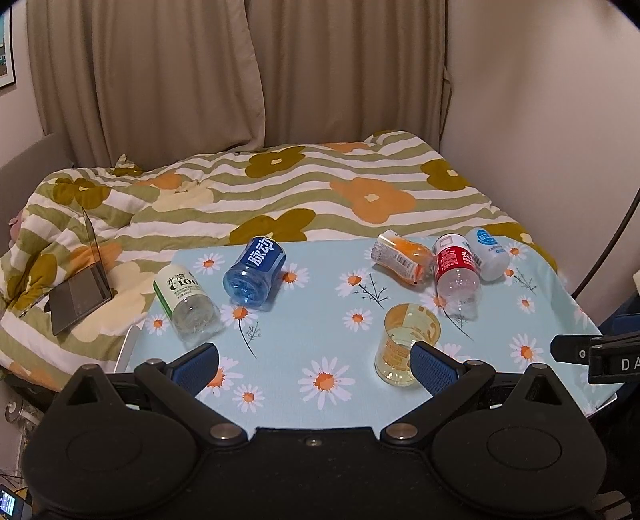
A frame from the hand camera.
Of the laptop near <80, 292> and the striped floral quilt near <279, 193>, the one nearer the lens is the laptop.
The depth of the daisy-print table near <305, 327> is 38.2 cm.
Between the daisy-print table near <305, 327> and the striped floral quilt near <279, 193>, the distance is 71.2 cm.
Looking through the camera, the surface at <466, 305> is about 39.7 cm away.
The surface at <429, 141> appears at a camera distance of 139.0 cm.
Measured from the camera, the surface at <246, 141> is 131.5 cm away.
The distance from the camera to the surface at <271, 117> comes out to 130.5 cm.
The surface at <260, 353> lies at roughly 35.4 cm from the camera.
